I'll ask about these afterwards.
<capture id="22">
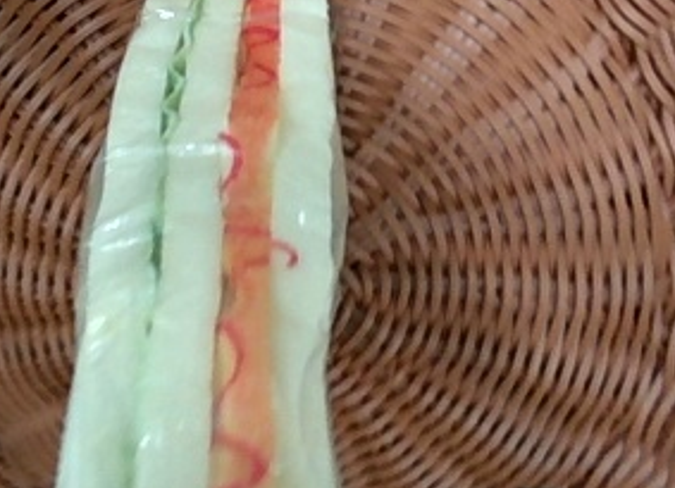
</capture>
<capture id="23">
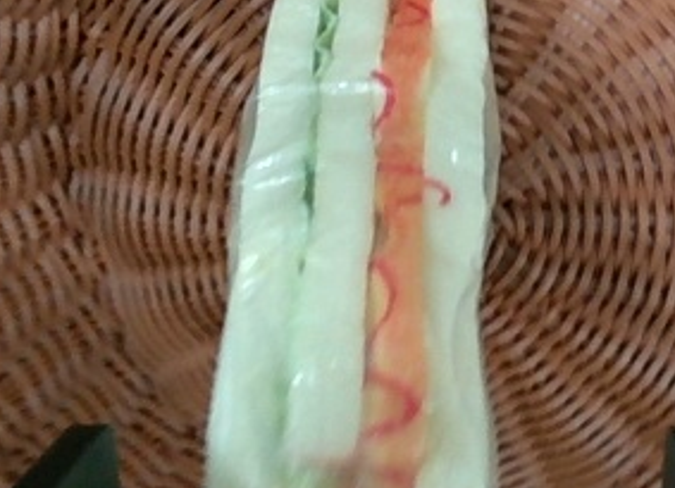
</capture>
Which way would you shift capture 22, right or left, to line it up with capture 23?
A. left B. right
B.
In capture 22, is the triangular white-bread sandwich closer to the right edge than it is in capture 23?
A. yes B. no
B.
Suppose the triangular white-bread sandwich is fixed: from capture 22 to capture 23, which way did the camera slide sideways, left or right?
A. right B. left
B.
